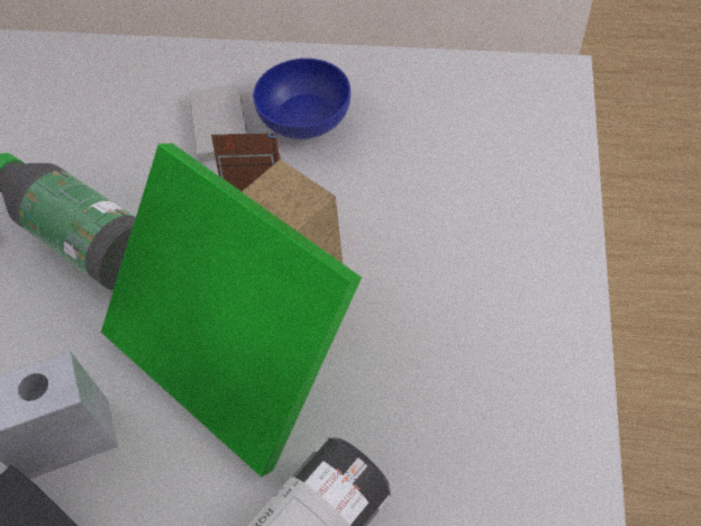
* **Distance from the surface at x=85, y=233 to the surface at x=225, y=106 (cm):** 18.6
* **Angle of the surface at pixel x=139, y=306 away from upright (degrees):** 39
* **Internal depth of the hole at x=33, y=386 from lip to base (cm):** 1.8
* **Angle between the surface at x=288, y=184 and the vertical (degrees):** 90
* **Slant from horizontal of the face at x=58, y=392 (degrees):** 0
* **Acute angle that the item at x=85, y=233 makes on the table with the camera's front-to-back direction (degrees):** 48
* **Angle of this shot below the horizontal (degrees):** 56
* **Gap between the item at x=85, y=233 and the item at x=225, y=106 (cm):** 8.5
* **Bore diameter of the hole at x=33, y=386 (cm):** 1.8
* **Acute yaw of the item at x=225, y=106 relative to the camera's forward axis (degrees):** 7
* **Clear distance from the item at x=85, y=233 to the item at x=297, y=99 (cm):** 13.4
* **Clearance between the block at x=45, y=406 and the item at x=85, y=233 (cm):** 7.9
